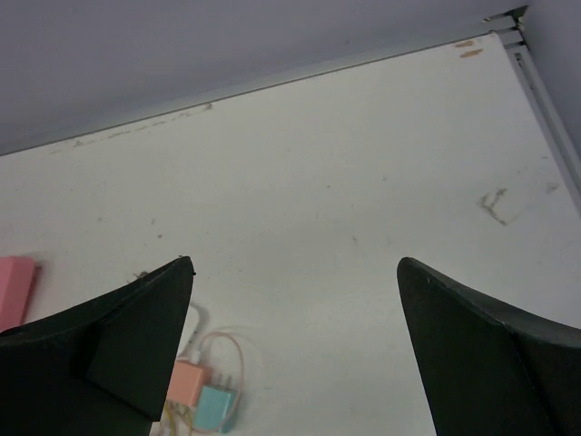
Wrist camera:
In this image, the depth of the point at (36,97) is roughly 0.548 m.
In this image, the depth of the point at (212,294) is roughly 0.468 m.
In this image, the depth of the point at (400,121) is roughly 0.503 m.
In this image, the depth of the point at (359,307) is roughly 0.432 m.
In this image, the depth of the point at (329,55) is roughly 0.555 m.
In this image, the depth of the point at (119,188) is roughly 0.548 m.
